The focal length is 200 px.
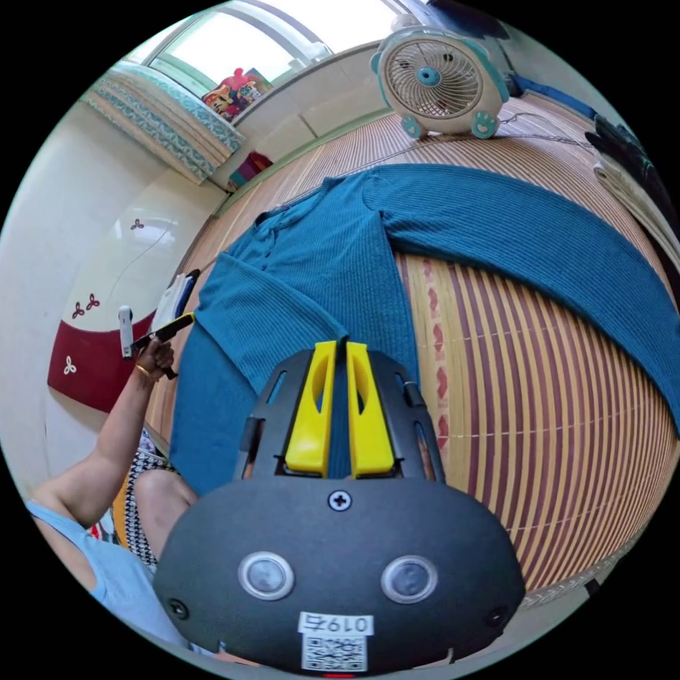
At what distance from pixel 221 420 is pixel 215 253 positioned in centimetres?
86.0

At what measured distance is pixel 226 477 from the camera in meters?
0.270

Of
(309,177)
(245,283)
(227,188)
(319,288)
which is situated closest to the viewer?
(319,288)

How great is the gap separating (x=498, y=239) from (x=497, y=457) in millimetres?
216

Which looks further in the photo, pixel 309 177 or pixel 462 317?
pixel 309 177

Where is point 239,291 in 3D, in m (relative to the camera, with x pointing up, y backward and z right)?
(0.109, -0.410, -0.224)

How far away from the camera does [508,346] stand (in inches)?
5.44

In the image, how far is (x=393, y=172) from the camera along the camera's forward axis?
0.315 m

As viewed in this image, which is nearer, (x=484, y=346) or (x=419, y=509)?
(x=419, y=509)

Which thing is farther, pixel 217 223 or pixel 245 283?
pixel 217 223

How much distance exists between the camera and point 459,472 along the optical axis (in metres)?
0.126

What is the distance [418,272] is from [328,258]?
5.73 inches

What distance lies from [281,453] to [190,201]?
6.791ft

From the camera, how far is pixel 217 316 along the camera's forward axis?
0.436 metres

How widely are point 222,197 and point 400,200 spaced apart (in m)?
2.015

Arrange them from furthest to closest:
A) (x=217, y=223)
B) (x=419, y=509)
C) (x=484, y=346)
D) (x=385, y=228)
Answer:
1. (x=217, y=223)
2. (x=385, y=228)
3. (x=484, y=346)
4. (x=419, y=509)

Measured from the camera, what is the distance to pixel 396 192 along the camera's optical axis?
0.932 ft

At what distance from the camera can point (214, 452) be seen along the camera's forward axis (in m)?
0.309

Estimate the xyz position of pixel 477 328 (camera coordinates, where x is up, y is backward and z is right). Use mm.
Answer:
(12, -160, 127)

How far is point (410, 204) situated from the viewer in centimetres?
25.1

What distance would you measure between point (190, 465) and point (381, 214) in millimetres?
635

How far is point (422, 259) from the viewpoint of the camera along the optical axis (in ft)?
0.712

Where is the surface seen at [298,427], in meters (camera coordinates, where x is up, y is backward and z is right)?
(-0.033, -0.070, -0.016)
